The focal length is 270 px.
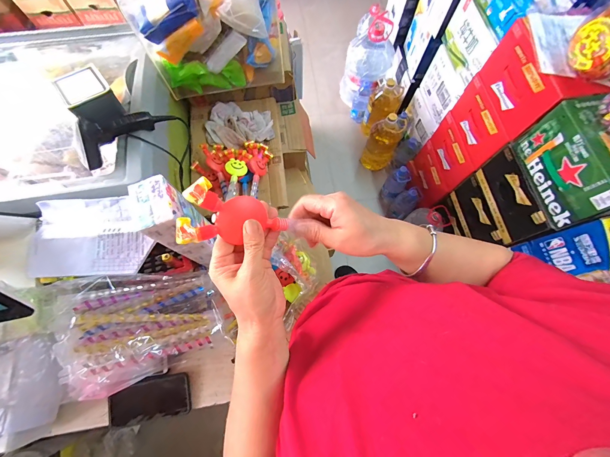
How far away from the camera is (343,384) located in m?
0.250

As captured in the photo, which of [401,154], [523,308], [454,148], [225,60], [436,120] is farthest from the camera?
[401,154]

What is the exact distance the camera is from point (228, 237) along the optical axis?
29.5cm

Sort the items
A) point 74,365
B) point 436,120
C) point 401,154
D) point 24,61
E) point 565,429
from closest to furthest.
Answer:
point 565,429 → point 74,365 → point 24,61 → point 436,120 → point 401,154

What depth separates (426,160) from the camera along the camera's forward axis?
1259 millimetres

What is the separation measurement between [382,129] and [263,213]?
1.242m

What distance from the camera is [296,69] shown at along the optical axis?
41.69 inches

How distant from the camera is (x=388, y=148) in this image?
4.711 ft

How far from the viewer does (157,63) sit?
0.670 meters

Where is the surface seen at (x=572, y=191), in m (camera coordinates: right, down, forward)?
(0.641, -0.090, 0.656)

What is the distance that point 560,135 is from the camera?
65.9 centimetres

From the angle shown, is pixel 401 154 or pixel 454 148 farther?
pixel 401 154

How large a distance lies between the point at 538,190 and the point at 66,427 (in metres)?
1.205

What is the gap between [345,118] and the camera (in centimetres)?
174.1

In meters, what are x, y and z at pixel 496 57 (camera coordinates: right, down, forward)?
(0.577, -0.514, 0.823)

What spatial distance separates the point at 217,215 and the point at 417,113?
4.669 ft

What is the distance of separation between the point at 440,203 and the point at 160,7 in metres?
1.152

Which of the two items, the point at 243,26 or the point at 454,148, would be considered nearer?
the point at 243,26

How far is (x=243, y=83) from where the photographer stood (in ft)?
2.456

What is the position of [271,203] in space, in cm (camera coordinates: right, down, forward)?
(-9.3, -7.0, 75.8)

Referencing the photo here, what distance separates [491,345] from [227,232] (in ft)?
0.835

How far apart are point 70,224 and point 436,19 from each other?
4.920 ft

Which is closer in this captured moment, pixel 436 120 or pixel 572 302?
pixel 572 302
